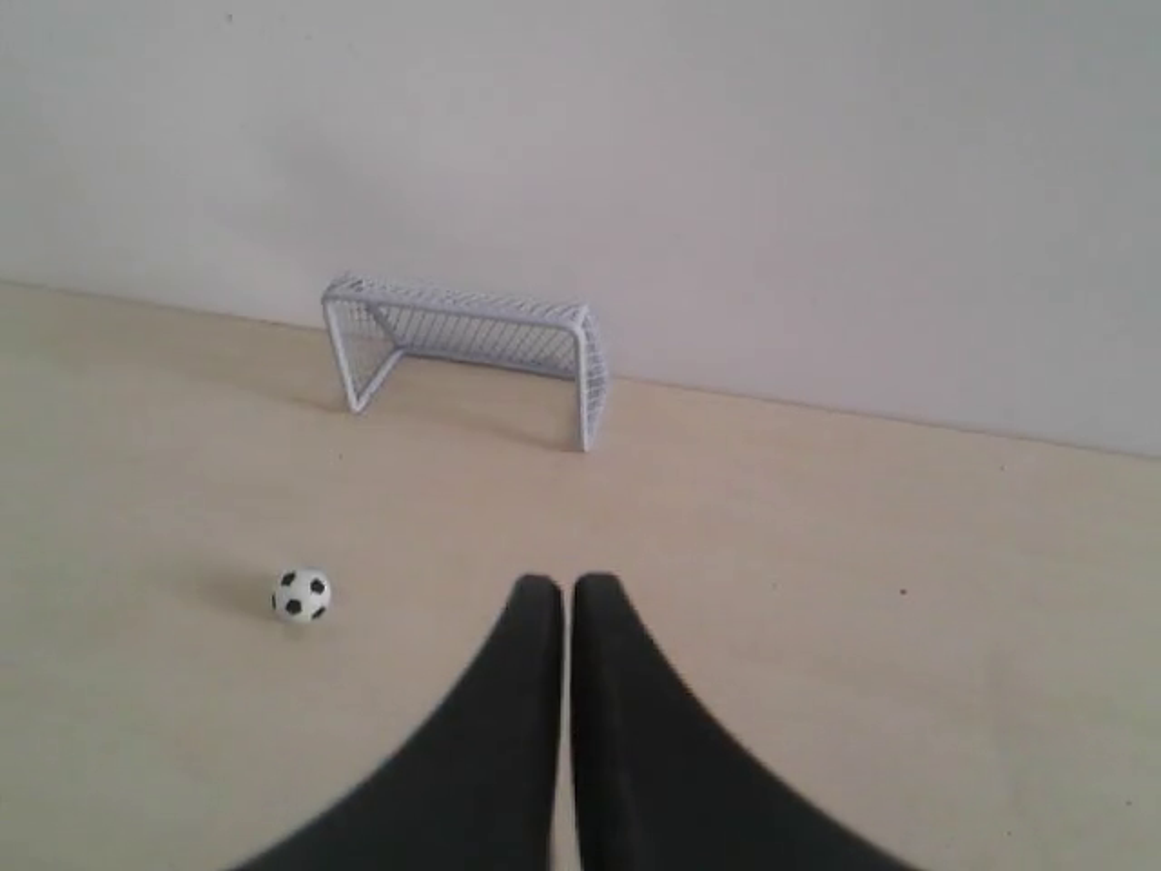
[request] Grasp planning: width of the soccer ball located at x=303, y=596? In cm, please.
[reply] about 3.5 centimeters
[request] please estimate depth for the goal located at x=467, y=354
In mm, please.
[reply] about 768 millimeters
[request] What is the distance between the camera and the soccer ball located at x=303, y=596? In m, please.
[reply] about 0.558 meters
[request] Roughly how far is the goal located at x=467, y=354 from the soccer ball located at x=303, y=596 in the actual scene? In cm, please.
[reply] about 27.5 centimeters
